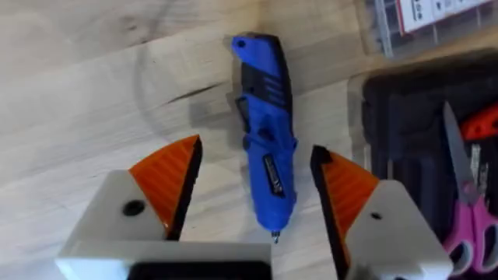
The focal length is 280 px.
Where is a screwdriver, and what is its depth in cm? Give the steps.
Position in the image: (264, 140)
Opposite edges: (243, 140), (293, 134)
Span in the image = sqrt((293 - 243)^2 + (140 - 134)^2) = 50 px
True span ≈ 5.0 cm
Distance from the camera = focal length * true span / span in the image = 280 * 5.0 / 50 = 28.0 cm
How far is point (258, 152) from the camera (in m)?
0.277
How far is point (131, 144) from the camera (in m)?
0.300
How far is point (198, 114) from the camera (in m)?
0.298
